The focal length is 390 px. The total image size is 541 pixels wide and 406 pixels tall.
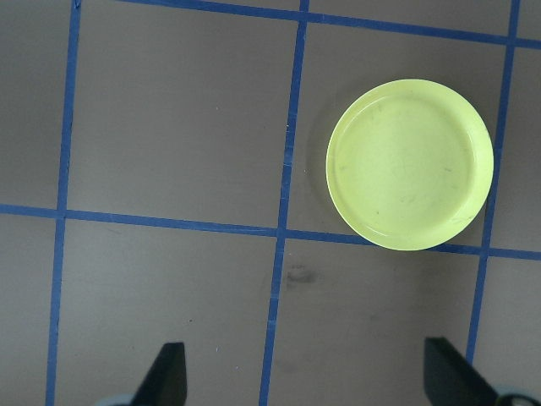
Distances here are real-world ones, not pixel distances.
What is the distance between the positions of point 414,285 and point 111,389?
0.370 metres

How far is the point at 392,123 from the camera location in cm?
43.4

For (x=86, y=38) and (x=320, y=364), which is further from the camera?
(x=320, y=364)

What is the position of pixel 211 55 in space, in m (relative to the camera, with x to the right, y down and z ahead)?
(-0.067, -0.160, 0.424)

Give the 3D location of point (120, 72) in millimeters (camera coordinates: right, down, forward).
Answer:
(-165, -140, 421)

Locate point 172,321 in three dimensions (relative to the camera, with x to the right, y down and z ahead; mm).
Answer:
(-115, 136, 445)

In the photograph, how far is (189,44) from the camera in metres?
0.422

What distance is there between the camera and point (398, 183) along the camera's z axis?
0.440 m

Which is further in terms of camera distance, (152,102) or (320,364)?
(320,364)

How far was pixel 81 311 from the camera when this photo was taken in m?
0.440

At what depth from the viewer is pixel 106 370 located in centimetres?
44.7

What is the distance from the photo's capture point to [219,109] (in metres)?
0.429

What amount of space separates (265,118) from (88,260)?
25.2cm

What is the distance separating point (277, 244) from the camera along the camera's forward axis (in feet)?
1.454

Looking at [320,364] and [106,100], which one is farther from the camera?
[320,364]

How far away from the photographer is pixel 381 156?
43.7 centimetres

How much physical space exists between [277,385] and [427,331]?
18.7 cm

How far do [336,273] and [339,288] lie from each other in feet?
0.060

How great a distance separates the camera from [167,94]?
0.425 metres

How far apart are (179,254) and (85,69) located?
224 millimetres

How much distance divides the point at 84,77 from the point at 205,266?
9.59 inches
